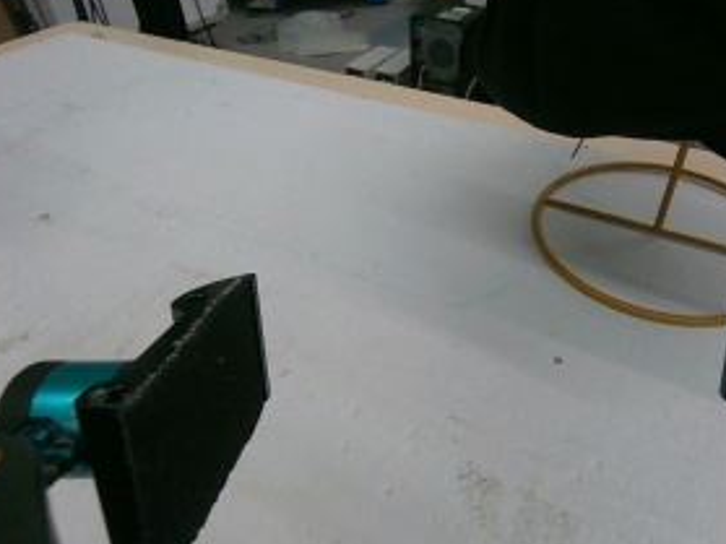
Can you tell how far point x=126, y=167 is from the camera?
17.2 in
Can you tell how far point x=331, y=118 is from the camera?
18.7 in
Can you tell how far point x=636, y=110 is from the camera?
8.0 in
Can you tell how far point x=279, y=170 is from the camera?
16.4 in
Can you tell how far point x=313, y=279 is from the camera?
12.8 in
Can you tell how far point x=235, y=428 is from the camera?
3.5 in
